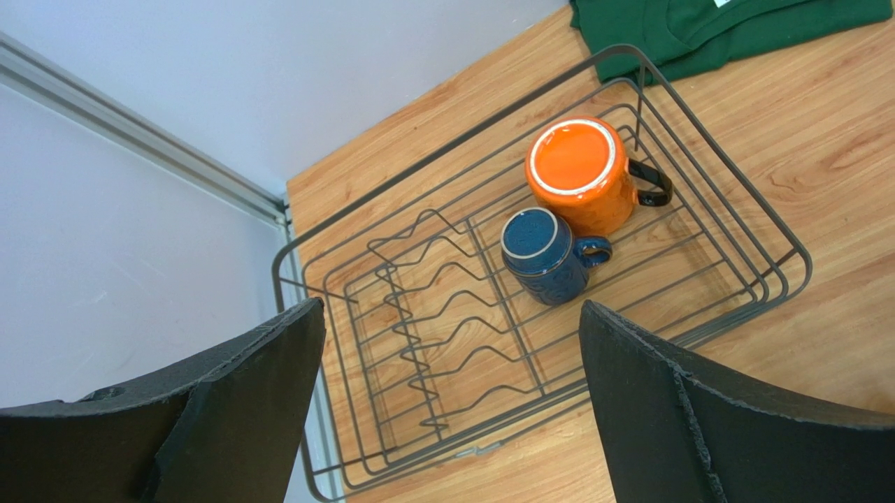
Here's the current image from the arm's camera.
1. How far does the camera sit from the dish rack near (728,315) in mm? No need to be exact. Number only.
378
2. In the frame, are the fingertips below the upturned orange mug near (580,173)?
yes
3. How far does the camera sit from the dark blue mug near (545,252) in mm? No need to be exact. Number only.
363
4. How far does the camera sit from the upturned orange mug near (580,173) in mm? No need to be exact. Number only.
369
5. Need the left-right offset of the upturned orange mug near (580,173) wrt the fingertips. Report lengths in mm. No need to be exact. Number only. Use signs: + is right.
+102
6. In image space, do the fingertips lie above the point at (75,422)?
yes
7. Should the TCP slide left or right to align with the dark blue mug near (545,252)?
right
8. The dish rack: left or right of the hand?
right
